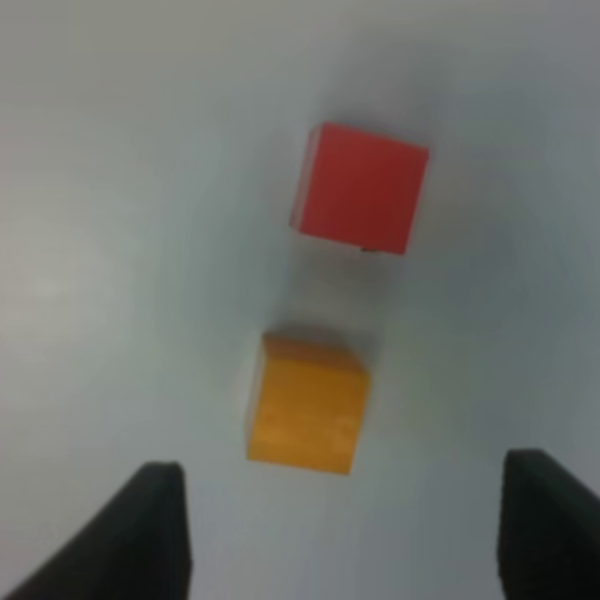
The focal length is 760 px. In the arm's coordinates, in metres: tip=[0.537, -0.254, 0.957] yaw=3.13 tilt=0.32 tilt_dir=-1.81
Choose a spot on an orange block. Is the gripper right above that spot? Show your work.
Orange block: at (310, 394)
Going straight down, the gripper lands at: (265, 334)
Offset right in the image ≈ 0.015 m
Offset up in the image ≈ -0.019 m
Image right, in the arm's axes = (cos(yaw), sin(yaw)) = (cos(3.13), sin(3.13)) = (-1.000, 0.012)
Image up, in the arm's axes = (-sin(yaw), cos(yaw)) = (-0.012, -1.000)
Move = offset right × image right + offset up × image up = 0.015 × (-1.000, 0.012) + (-0.019) × (-0.012, -1.000) = (-0.015, 0.019) m
Target = tip + move = (0.537, -0.254) + (-0.015, 0.019) = (0.522, -0.235) m
Distance to move = √((-0.015)² + 0.019²) = 0.024 m
Lined up (within 0.02 m)? 0.024 ≥ 0.02, so no
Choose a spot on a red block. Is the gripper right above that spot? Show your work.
Red block: at (360, 178)
Going straight down, the gripper lands at: (265, 334)
Offset right in the image ≈ 0.033 m
Offset up in the image ≈ 0.062 m
Image right, in the arm's axes = (cos(yaw), sin(yaw)) = (cos(3.13), sin(3.13)) = (-1.000, 0.012)
Image up, in the arm's axes = (-sin(yaw), cos(yaw)) = (-0.012, -1.000)
Move = offset right × image right + offset up × image up = 0.033 × (-1.000, 0.012) + 0.062 × (-0.012, -1.000) = (-0.034, -0.062) m
Target = tip + move = (0.537, -0.254) + (-0.034, -0.062) = (0.503, -0.316) m
Distance to move = √((-0.034)² + (-0.062)²) = 0.071 m
Lined up (within 0.02 m)? 0.071 ≥ 0.02, so no
